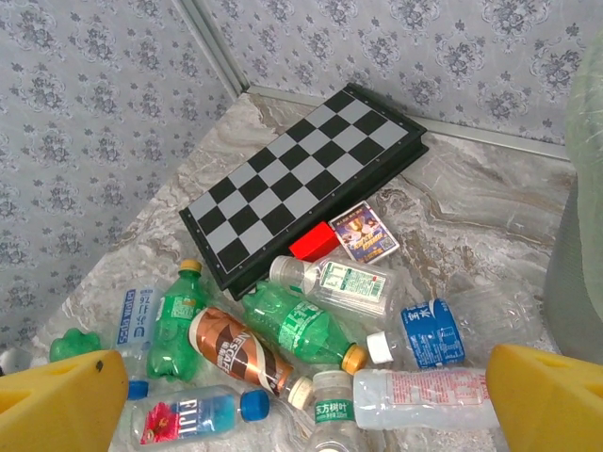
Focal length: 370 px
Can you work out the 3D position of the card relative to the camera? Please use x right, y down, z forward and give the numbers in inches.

(3.1, 0.4, 19.0)

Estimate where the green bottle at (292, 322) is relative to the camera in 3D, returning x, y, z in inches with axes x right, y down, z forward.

(-0.4, 4.2, 15.9)

